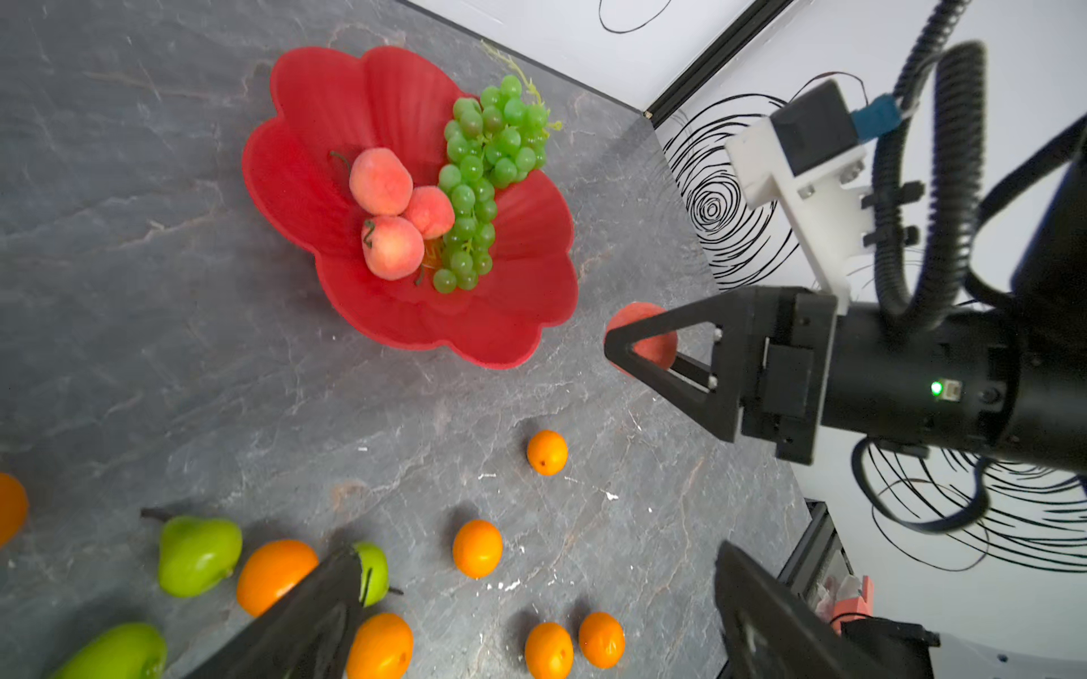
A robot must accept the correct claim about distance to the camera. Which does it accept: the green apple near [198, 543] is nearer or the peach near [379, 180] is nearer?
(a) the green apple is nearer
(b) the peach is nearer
(a) the green apple is nearer
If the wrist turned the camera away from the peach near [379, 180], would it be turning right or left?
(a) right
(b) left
(a) right
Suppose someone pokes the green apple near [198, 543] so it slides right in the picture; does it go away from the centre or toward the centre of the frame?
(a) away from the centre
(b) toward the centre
(b) toward the centre
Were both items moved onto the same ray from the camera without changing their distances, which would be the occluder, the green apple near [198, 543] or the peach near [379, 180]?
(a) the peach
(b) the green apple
(b) the green apple
